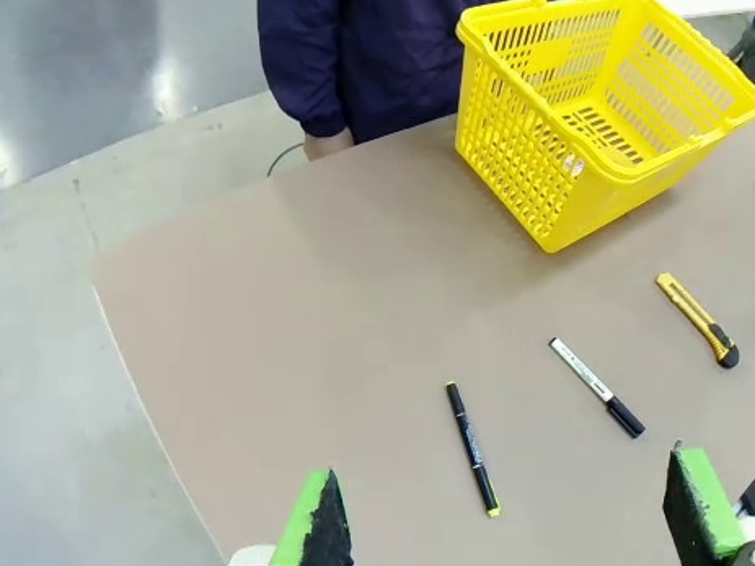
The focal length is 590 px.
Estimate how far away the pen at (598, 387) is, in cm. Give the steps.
Actual size: about 13.7 cm
Opposite edges: (554, 338), (639, 434)
Apparent size = sqrt((639 - 554)^2 + (434 - 338)^2) = 128 px
Depth = focal length * actual size / apparent size = 590 * 13.7 / 128 = 63.1 cm
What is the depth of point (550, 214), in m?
0.621
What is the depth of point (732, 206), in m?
0.837
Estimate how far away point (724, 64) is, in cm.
69.0
